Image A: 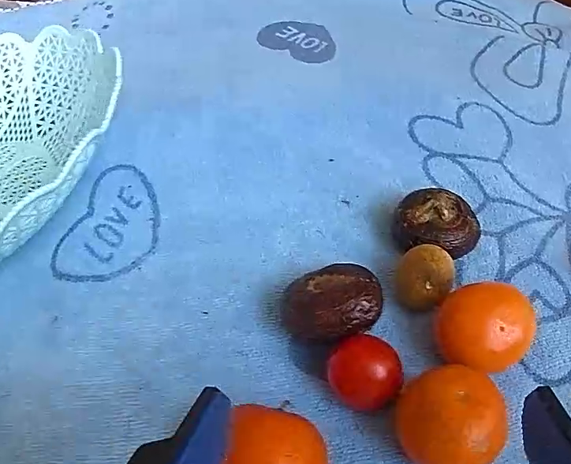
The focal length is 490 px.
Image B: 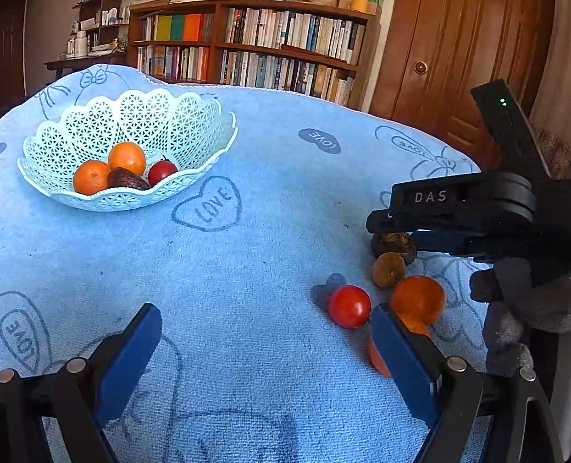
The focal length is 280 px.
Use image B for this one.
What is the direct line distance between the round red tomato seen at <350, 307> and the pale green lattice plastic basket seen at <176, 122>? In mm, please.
279

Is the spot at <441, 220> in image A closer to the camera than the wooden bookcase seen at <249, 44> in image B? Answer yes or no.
yes

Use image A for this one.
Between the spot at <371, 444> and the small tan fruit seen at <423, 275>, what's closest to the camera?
spot at <371, 444>

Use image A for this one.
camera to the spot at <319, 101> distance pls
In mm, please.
315

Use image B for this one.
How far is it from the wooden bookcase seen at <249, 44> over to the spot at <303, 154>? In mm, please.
1294

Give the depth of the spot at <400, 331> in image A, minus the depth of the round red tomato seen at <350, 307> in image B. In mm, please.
32

